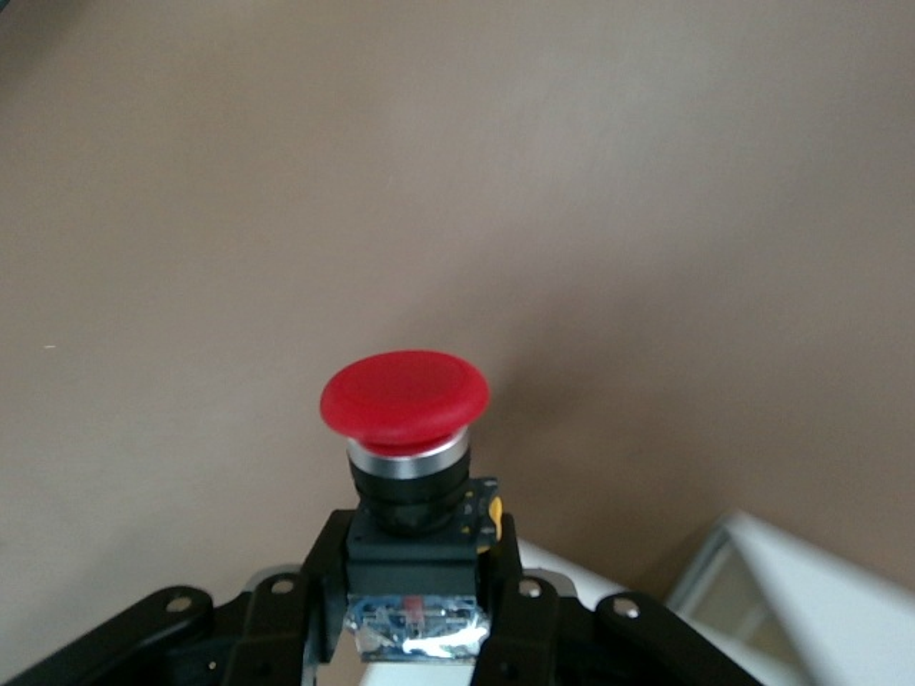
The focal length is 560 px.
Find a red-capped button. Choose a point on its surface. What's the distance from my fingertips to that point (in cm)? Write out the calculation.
Where the fingertips would meet: at (424, 546), depth ~ 16.4 cm
Red-capped button: at (402, 400), depth ~ 12.8 cm
Forward = object depth - fingertip depth = 12.8 - 16.4 = -3.6 cm
Right of the fingertips ~ -0.3 cm
Down from the fingertips ~ -4.7 cm
Distance = sqrt(forward**2 + right**2 + down**2) = sqrt((-3.6)**2 + (-0.3)**2 + (-4.7)**2) = 5.9 cm
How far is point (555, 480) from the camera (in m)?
0.41
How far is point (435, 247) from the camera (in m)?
0.39
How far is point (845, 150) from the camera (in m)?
0.33
